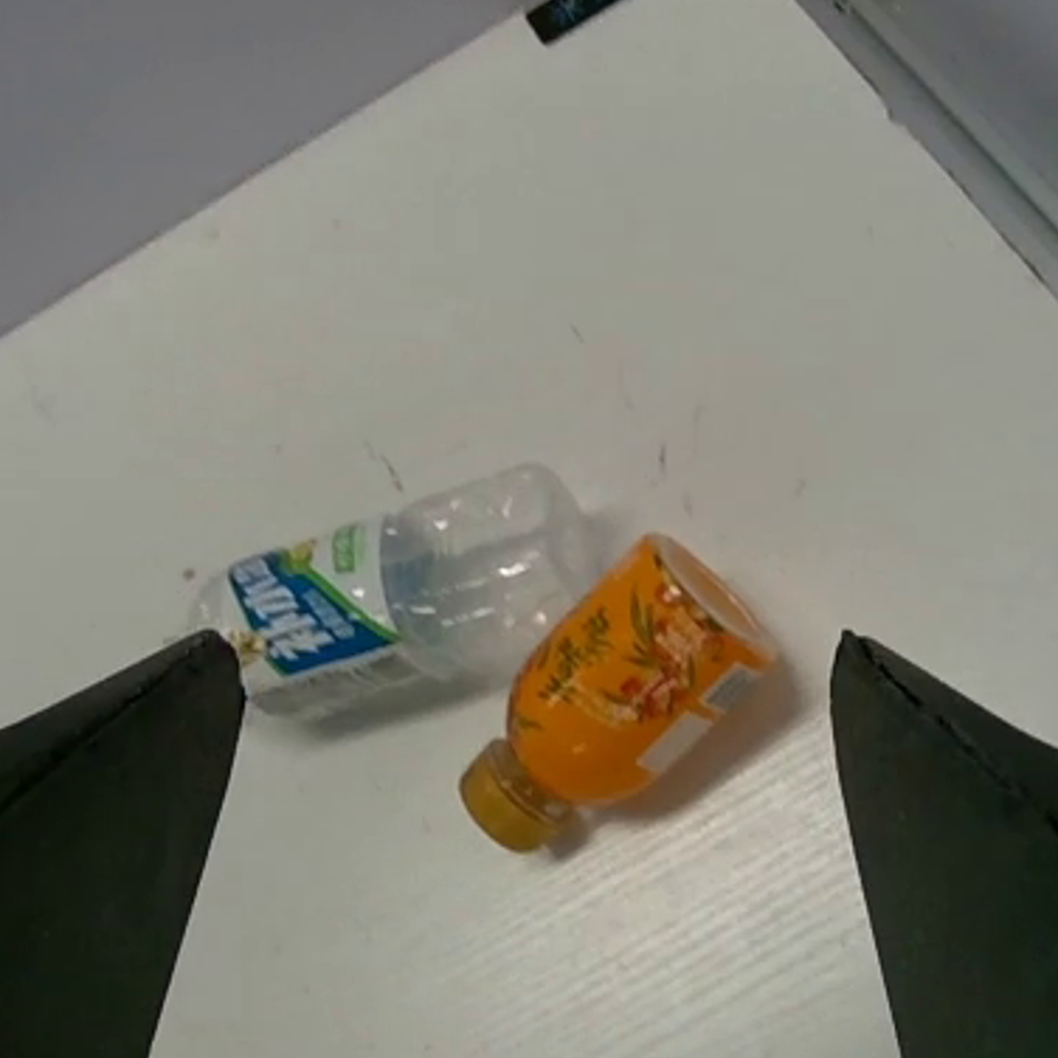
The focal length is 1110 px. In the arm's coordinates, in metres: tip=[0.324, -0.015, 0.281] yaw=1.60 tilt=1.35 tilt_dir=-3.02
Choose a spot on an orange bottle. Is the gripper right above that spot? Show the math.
Orange bottle: pixel (657, 651)
Going straight down, the gripper lands at: (830, 904)
Offset right in the picture ~ -0.040 m
Offset up in the picture ~ 0.072 m
Picture right, in the arm's axes = (cos(yaw), sin(yaw)) = (cos(1.60), sin(1.60)) = (-0.029, 1.000)
Picture up, in the arm's axes = (-sin(yaw), cos(yaw)) = (-1.000, -0.029)
Move = offset right * picture right + offset up * picture up = -0.040 * (-0.029, 1.000) + 0.072 * (-1.000, -0.029) = (-0.071, -0.042) m
Goal = tip + move = (0.324, -0.015) + (-0.071, -0.042) = (0.253, -0.057) m
Distance to move = sqrt((-0.071)**2 + (-0.042)**2) = 0.082 m
Lined up (within 0.02 m)? 0.082 >= 0.02, so no
